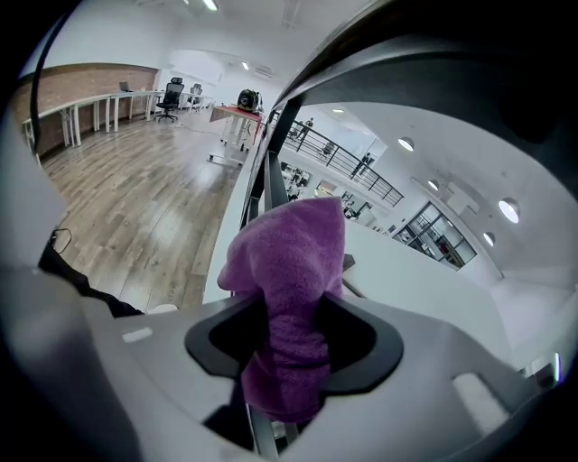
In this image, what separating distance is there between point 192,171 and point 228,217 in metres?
1.005

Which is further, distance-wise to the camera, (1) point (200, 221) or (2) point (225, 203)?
(2) point (225, 203)

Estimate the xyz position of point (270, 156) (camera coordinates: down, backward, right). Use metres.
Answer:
(-0.185, -0.334, -0.054)

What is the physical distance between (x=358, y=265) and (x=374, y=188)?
5.490m

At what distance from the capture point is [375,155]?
194.06 inches

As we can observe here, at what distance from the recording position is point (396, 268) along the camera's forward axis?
116.3 cm

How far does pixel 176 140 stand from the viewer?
1.795 meters

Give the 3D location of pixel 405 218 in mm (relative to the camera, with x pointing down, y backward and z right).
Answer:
(-395, -5785, 5868)

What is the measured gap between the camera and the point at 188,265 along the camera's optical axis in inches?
28.00

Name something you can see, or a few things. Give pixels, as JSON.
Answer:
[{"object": "cloth", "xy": [292, 263]}, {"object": "dark rail", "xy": [407, 35]}]

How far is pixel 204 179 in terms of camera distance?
1.391 metres

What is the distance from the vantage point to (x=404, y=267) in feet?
3.605

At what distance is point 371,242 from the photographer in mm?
1530

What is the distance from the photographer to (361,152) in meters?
5.546

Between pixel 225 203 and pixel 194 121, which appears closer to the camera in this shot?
pixel 225 203

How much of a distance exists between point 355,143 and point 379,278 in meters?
7.149

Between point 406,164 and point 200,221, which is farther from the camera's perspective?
point 406,164

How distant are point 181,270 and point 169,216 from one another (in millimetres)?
506
